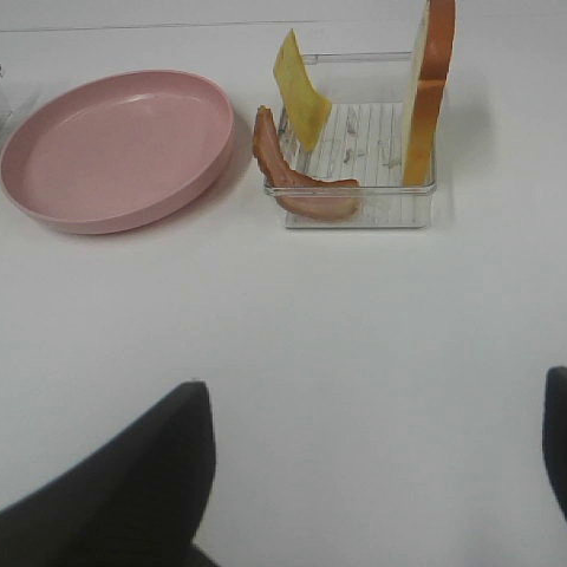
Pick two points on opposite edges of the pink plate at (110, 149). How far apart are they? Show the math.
True size ≈ 19.6 cm
Edges: (1, 183), (235, 124)
Size in the image = sqrt((235 - 1)^2 + (183 - 124)^2) = 241 px
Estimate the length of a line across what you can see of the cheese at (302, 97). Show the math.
True size ≈ 8.9 cm
Edges: (281, 47), (320, 137)
Size in the image = sqrt((320 - 281)^2 + (137 - 47)^2) = 98 px
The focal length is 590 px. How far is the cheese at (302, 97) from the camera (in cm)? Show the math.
Depth = focal length * true size / size in the image = 590 * 8.9 / 98 = 53.6 cm
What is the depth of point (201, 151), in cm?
53.7
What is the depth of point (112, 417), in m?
0.38
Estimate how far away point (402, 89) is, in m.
0.57
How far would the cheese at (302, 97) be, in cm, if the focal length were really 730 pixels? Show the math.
Depth = focal length * true size / size in the image = 730 * 8.9 / 98 = 66.3 cm
